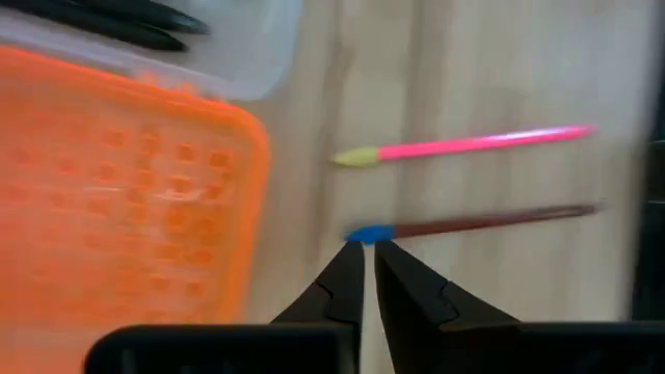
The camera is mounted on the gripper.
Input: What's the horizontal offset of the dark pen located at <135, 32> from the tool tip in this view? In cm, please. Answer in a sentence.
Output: Measured sideways from the fingers, the position of the dark pen located at <135, 32> is 10.3cm to the left.
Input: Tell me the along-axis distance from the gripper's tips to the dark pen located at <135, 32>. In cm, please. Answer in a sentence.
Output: To be level with the dark pen located at <135, 32>, the gripper must still advance 7.3cm.
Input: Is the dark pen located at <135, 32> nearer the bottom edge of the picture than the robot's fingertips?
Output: No.
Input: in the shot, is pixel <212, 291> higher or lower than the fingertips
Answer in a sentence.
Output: In the shot, pixel <212, 291> appears lower than the fingertips.
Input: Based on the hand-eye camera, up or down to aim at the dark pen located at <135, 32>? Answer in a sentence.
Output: Going by the hand-eye camera, the hand must shift toward the dark pen located at <135, 32> up.
